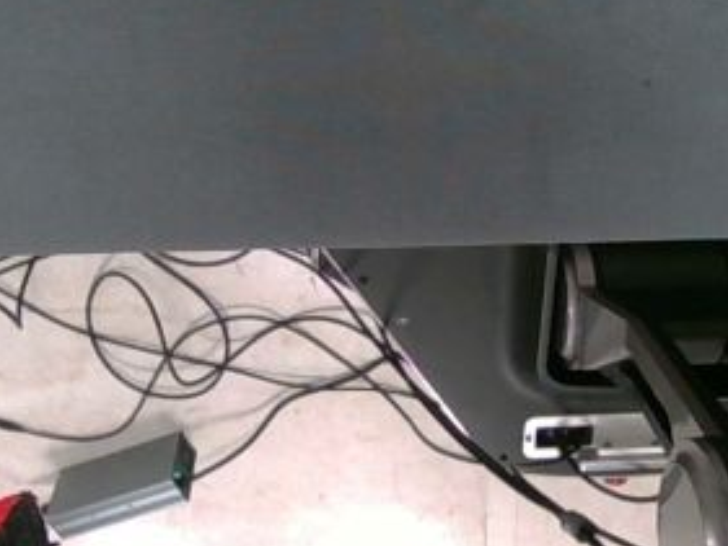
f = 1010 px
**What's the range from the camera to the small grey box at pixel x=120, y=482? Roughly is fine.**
135 cm, roughly.

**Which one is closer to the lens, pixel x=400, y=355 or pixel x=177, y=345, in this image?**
Pixel x=400, y=355 is in front.

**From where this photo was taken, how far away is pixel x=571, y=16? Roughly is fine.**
I'd say 22 cm.

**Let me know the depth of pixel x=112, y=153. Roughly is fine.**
It's about 23 cm away.

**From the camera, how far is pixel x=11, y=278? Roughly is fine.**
Somewhere near 124 cm.

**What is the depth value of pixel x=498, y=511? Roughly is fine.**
Somewhere near 144 cm.

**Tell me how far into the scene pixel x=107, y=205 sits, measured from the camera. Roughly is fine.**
Estimated at 24 cm.

